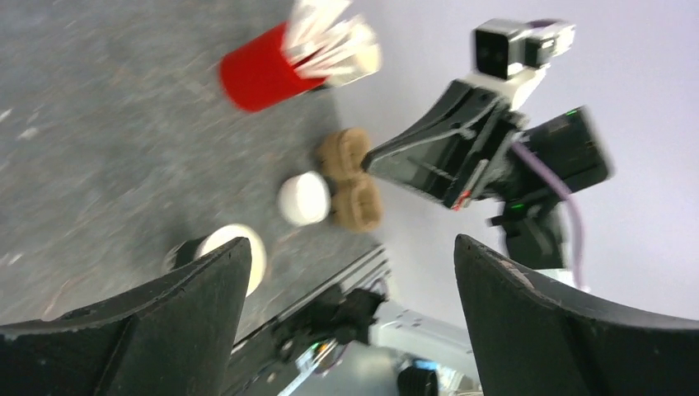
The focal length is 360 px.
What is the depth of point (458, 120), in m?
0.28
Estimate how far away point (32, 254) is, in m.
0.35
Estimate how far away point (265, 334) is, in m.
0.58
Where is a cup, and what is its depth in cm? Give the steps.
Pixel: (304, 193)
Opposite edges: (296, 176), (312, 222)
Apparent span = sqrt((312 - 296)**2 + (222 - 176)**2) = 49 px
Physical span ~ 8.7 cm
Depth = focal length * physical span / apparent span = 360 * 8.7 / 49 = 63.9 cm
